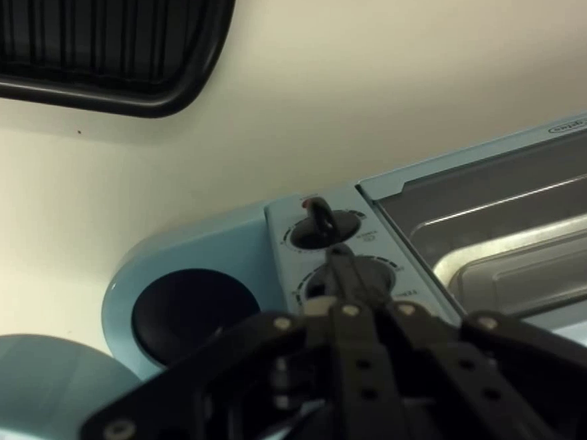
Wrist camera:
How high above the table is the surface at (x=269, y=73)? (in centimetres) 0.0
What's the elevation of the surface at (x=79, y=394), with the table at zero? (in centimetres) 18.3
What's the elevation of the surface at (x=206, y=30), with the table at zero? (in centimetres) 1.9
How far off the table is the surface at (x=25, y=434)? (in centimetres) 20.8
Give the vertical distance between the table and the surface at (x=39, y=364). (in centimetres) 17.1
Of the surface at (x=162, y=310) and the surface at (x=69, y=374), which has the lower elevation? surface at (x=162, y=310)
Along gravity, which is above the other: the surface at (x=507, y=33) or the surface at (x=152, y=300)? surface at (x=152, y=300)
